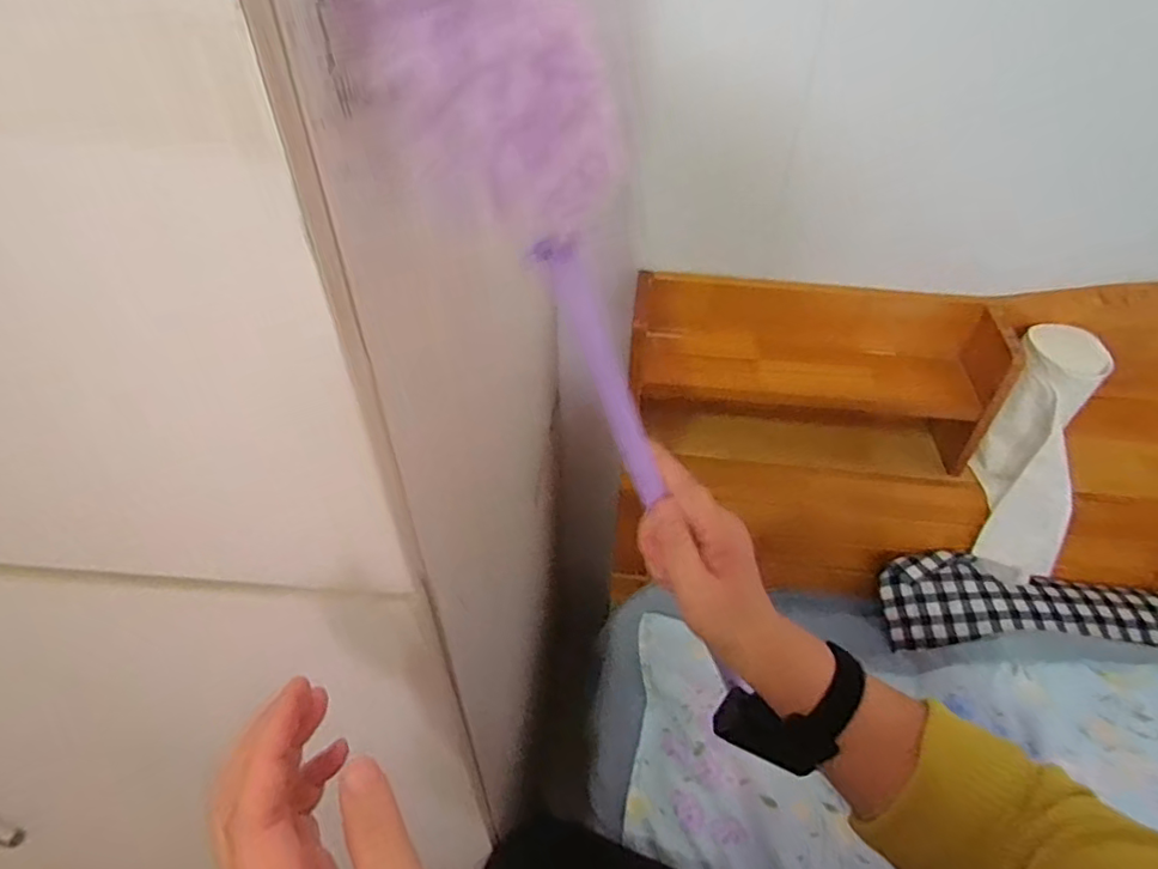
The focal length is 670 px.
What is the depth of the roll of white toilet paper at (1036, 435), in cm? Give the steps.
Edge pixels: (1068, 324), (996, 570)
Actual span: about 30.6 cm
Span in pixels = sqrt((1068 - 996)^2 + (570 - 324)^2) = 256 px
Distance from the camera = focal length * actual span / span in pixels = 670 * 30.6 / 256 = 80.1 cm
